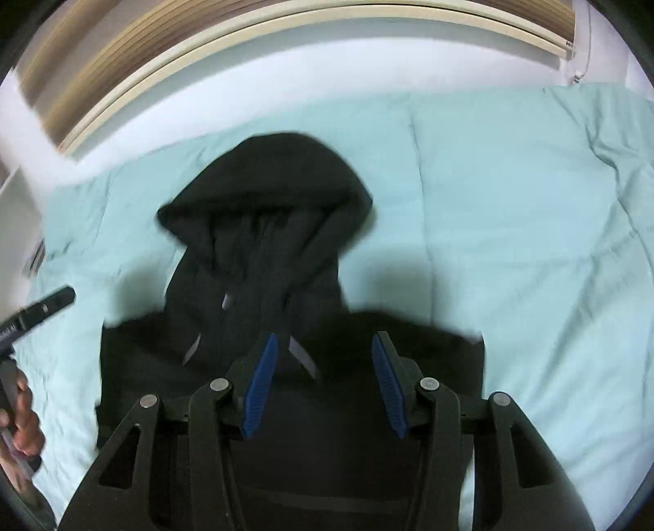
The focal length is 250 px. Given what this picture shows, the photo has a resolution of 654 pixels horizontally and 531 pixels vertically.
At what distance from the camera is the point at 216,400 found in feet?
0.214

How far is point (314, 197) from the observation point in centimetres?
26.5

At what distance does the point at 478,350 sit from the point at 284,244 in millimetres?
248

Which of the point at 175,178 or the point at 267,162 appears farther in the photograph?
the point at 175,178

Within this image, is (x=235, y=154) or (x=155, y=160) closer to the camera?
(x=235, y=154)

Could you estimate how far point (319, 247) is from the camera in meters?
0.274

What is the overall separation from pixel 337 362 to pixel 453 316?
0.445ft

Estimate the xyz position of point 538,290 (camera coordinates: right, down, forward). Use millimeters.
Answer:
(252, 21, 224)

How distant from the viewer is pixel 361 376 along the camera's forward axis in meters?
0.230

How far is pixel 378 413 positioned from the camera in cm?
20.7

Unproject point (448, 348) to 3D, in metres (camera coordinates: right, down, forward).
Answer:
(0.123, 0.078, 0.232)

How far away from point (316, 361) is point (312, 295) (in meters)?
0.076

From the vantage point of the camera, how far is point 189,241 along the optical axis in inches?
12.51

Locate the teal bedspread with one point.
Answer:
[510, 204]

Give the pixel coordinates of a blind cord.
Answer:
(588, 53)

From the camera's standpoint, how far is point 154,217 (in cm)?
39.1

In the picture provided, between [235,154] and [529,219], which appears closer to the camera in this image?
[529,219]

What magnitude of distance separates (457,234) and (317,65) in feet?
1.291

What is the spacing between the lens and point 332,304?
28.1 centimetres
